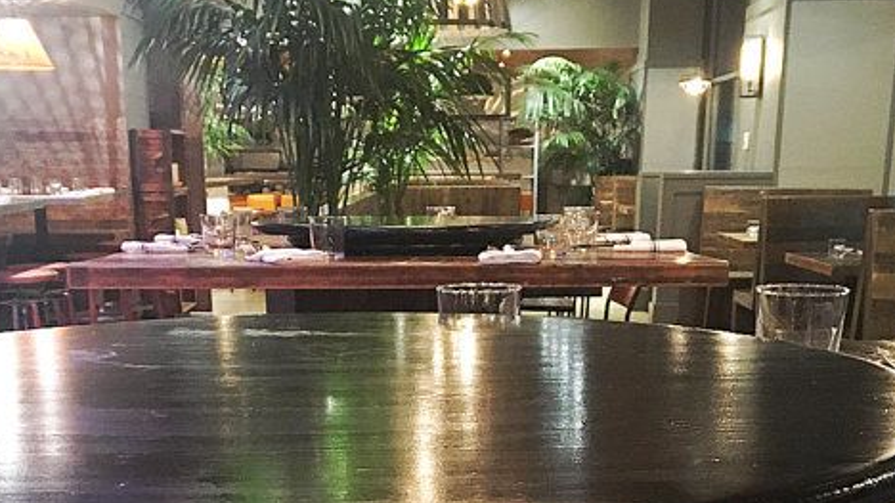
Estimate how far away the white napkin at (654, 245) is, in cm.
315.2
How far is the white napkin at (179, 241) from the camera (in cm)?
347.4
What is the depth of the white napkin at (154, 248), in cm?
328.3
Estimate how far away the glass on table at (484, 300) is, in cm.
168.4
